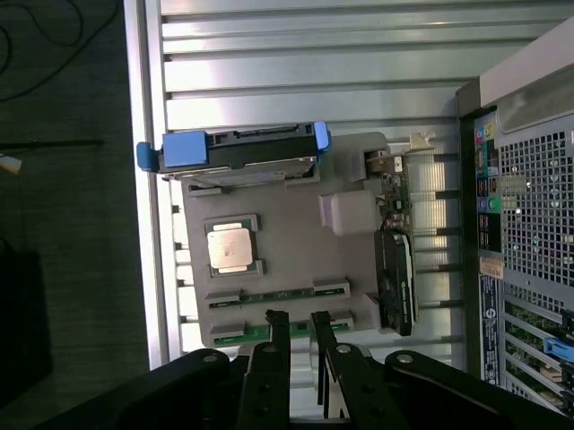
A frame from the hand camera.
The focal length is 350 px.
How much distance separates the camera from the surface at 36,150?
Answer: 122 centimetres.
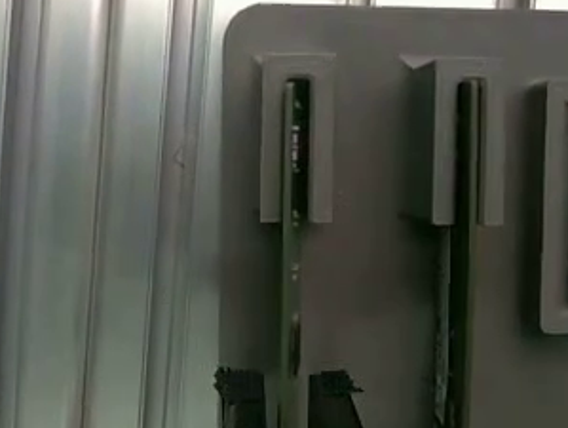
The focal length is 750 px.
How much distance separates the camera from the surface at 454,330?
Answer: 17 centimetres.
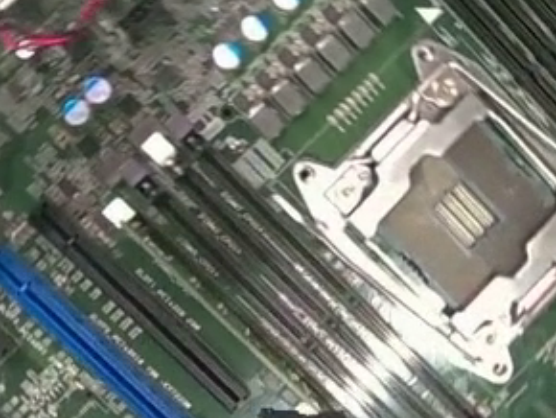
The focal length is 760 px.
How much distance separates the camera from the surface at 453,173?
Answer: 25 centimetres.
